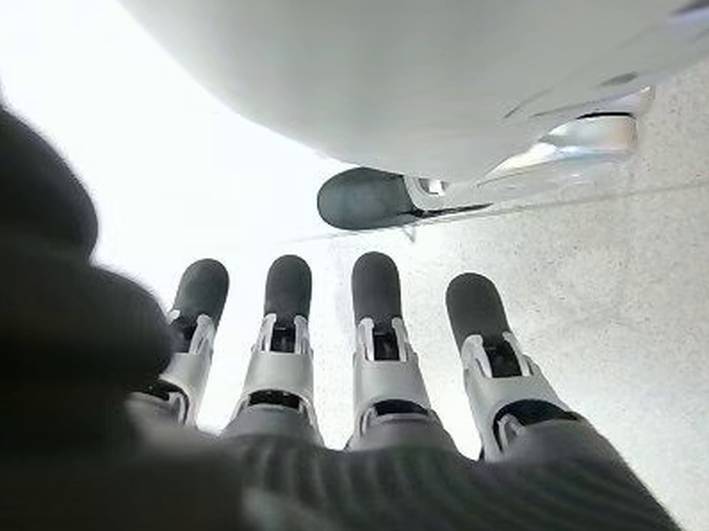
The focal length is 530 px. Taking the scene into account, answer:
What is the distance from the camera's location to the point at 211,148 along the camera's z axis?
0.587m

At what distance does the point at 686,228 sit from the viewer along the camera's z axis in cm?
59.9

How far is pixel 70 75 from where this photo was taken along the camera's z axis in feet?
1.875

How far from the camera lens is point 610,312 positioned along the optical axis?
23.65 inches

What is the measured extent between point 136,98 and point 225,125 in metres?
0.106

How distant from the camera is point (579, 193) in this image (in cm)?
59.1

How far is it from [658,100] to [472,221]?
0.722 feet

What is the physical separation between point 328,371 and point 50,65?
0.476 metres

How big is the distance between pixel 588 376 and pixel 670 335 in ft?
0.305

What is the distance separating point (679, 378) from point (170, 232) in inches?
22.76

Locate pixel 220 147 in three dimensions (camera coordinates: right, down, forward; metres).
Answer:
(-0.153, -0.135, 0.588)

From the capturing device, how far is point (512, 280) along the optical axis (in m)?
0.590

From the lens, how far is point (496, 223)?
23.06 inches

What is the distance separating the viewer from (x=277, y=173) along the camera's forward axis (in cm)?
59.3

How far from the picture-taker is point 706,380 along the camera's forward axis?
2.010 feet

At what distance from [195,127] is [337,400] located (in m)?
0.355

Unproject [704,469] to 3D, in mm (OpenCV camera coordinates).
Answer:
(376, 223, 623)

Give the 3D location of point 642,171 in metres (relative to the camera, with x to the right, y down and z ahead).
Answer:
(0.293, -0.096, 0.599)
